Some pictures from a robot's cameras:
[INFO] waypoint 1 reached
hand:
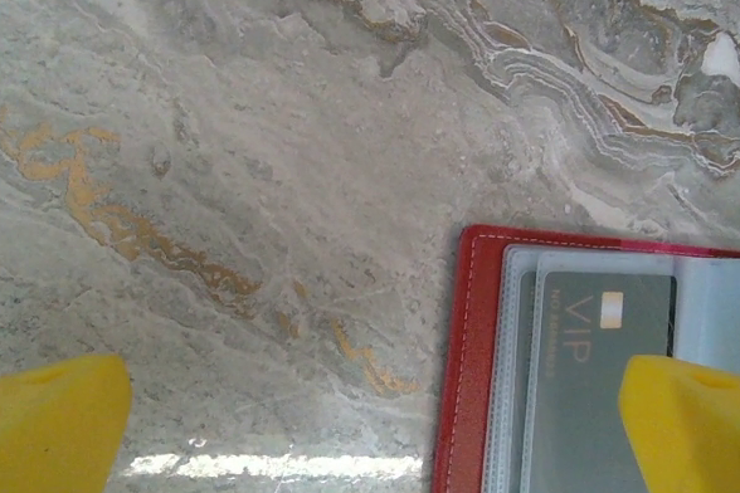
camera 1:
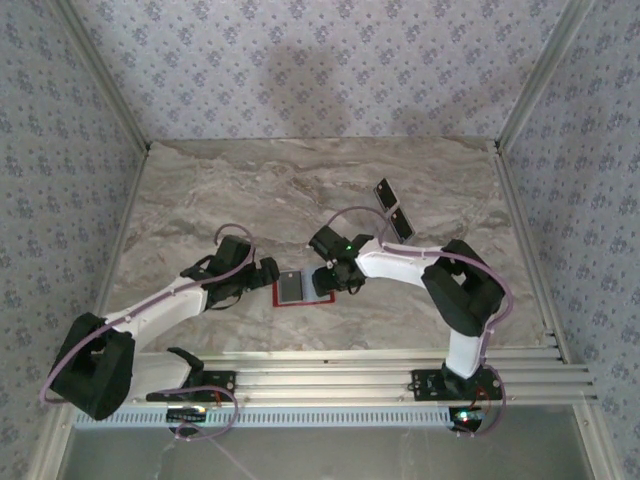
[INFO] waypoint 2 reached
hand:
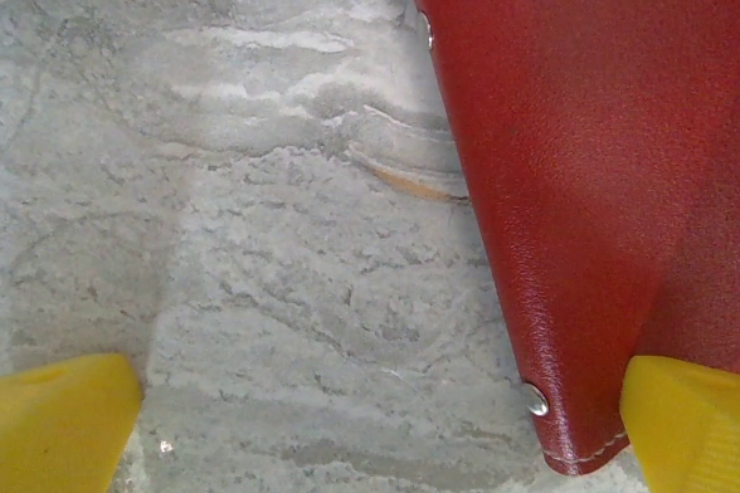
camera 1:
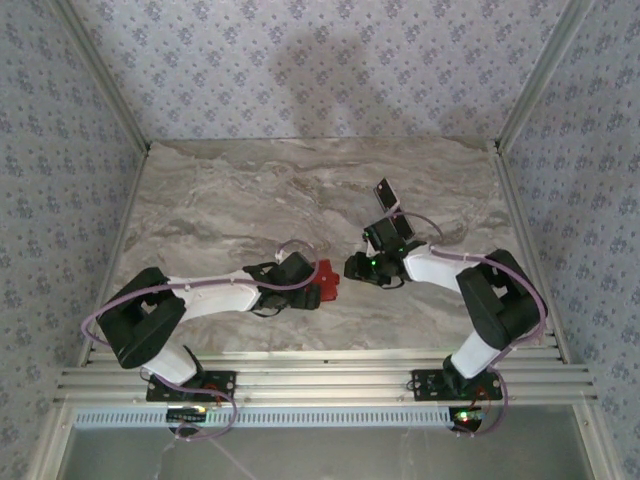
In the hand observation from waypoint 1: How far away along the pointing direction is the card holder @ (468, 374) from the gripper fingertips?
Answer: 0.041 m.
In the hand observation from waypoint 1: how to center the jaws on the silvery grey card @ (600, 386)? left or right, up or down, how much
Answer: Right 0.076 m, down 0.055 m.
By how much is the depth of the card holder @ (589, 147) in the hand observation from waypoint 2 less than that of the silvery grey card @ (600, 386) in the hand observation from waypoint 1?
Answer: 0.081 m.
